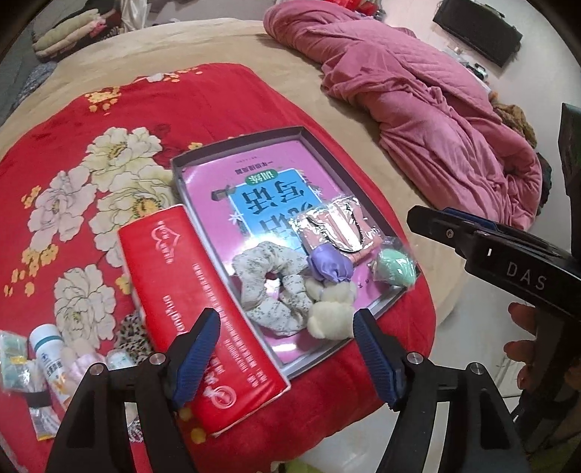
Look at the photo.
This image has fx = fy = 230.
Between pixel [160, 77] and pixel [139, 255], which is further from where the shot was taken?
pixel [160, 77]
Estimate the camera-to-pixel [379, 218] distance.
approximately 310 mm
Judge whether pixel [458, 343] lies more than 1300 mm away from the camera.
no
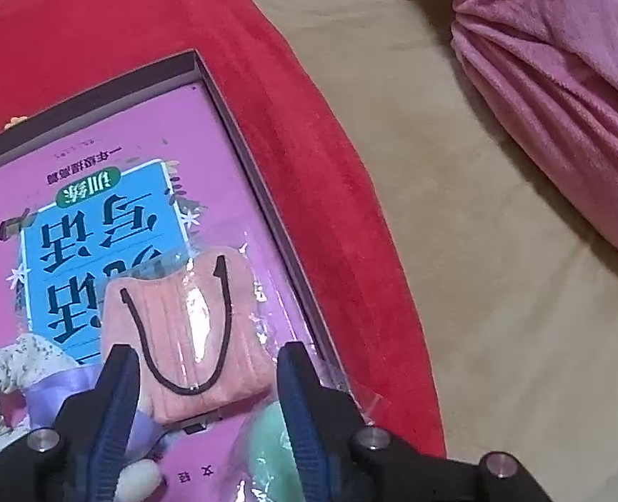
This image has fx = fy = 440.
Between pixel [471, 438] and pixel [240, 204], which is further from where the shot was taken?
pixel [240, 204]
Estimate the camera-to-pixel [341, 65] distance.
approximately 326 mm
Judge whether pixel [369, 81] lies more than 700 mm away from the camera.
no
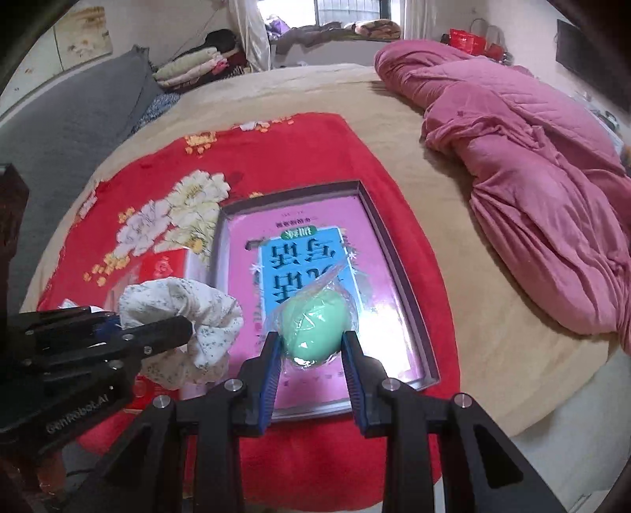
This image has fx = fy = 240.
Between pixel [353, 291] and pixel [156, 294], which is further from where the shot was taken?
pixel [353, 291]
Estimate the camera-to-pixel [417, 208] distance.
approximately 361 mm
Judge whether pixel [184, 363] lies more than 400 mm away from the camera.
no
